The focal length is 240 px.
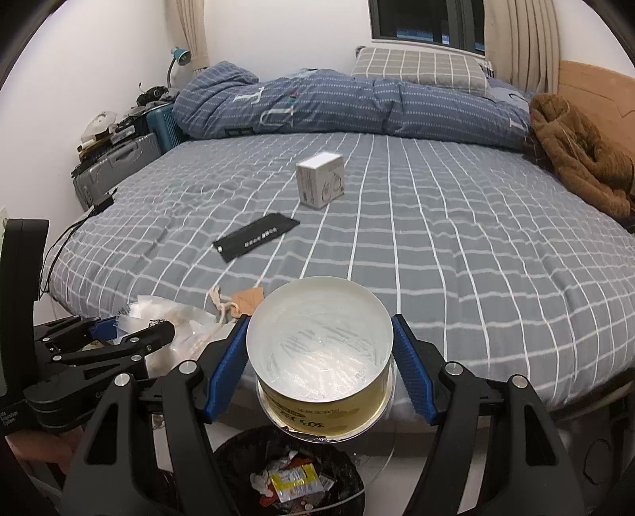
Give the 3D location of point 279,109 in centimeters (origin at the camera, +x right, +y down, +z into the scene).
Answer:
(-16.8, -57.0, 80.1)

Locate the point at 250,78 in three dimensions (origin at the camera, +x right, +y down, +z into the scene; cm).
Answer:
(-38.1, -93.9, 97.6)

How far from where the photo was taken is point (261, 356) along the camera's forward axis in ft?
0.301

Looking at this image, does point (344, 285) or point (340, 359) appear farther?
point (344, 285)

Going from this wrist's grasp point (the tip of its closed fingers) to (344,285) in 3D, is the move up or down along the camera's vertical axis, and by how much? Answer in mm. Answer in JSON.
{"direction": "up", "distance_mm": 24}

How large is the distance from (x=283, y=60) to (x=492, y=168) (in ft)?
3.905

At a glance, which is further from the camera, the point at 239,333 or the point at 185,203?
the point at 185,203

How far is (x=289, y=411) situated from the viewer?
0.092 metres

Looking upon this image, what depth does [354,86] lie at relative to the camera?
0.705 m

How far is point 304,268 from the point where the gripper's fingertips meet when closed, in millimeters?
136

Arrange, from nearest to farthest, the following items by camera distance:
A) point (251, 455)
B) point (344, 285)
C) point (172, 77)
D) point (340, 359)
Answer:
point (340, 359) < point (344, 285) < point (251, 455) < point (172, 77)

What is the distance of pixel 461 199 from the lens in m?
0.378

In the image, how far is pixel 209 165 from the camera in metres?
0.649

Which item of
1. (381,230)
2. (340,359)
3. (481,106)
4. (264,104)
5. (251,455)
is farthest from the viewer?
(264,104)

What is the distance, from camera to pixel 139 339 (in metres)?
0.127

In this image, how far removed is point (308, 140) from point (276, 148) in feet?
0.402

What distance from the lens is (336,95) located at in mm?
722

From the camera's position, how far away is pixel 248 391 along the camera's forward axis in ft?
0.684

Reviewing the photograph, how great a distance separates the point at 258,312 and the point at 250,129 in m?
1.010

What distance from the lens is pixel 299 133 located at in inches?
33.72

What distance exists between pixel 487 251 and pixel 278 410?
30.4cm

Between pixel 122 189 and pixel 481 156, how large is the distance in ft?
3.916

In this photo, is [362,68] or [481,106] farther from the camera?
[362,68]

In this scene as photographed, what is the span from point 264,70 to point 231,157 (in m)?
0.831

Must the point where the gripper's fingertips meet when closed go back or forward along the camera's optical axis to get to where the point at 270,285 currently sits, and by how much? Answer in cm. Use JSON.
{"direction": "forward", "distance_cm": 11.6}

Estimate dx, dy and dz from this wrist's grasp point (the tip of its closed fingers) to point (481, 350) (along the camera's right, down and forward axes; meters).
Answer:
(0.143, 0.047, 0.049)

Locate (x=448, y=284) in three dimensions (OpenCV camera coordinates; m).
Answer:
(0.129, 0.027, 0.229)
